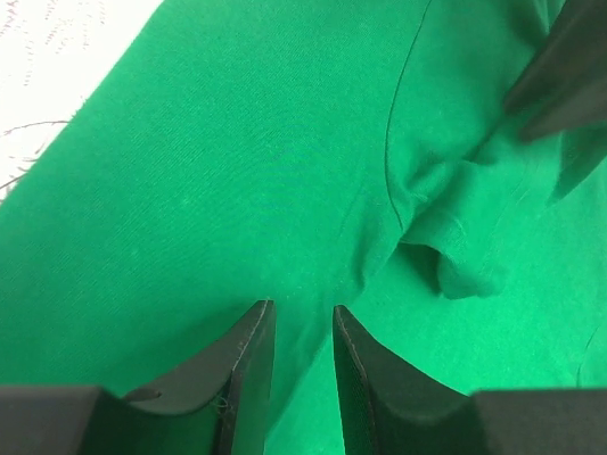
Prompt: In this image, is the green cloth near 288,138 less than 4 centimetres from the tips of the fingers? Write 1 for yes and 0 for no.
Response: 0

